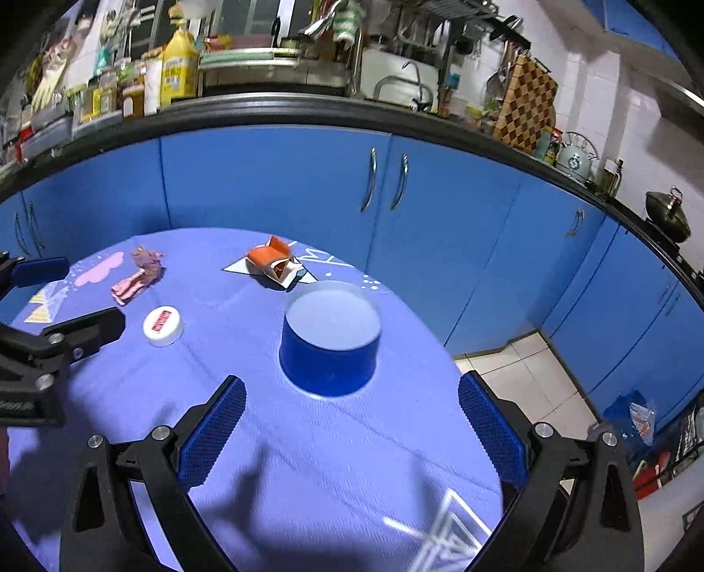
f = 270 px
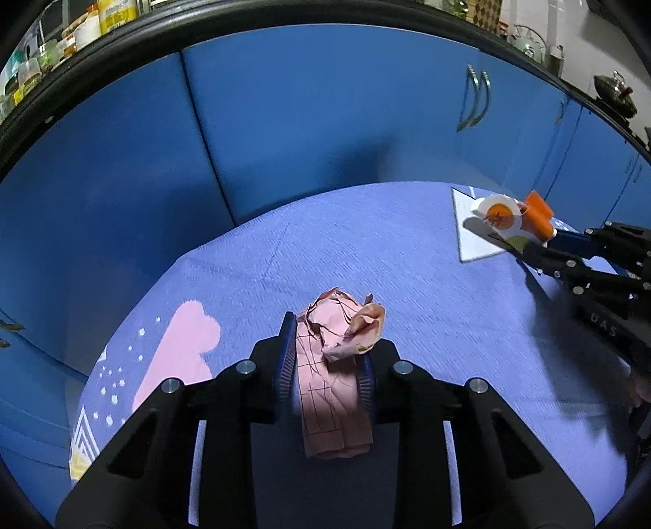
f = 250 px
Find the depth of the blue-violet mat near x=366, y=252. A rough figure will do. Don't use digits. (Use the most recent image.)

one hundred sixty-five millimetres

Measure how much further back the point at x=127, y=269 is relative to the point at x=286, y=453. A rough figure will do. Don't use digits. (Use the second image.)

one hundred one millimetres

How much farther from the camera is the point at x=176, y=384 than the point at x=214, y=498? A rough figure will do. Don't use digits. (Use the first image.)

fifty-three millimetres

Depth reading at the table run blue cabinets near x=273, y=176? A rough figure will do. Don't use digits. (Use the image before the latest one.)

three hundred seventy-seven millimetres

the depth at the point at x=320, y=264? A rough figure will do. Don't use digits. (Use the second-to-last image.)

three hundred eighteen millimetres

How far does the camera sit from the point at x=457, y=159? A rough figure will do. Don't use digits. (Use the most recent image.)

three hundred sixty-nine millimetres

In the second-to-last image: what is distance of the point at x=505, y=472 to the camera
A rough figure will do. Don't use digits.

sixty-two millimetres

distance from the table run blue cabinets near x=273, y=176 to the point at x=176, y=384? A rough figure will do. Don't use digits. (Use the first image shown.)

three hundred twenty-eight millimetres

